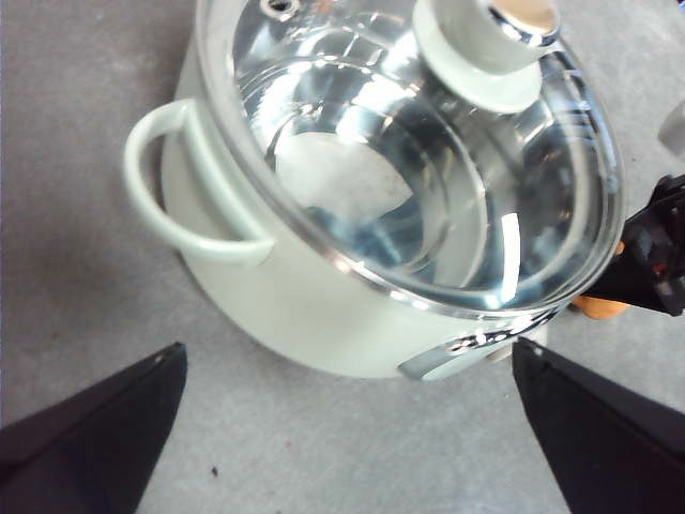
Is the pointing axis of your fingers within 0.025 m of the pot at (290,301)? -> No
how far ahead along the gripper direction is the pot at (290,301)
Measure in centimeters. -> 8.6
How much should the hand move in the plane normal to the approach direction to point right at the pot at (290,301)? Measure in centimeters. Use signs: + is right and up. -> (-2.7, -2.5)
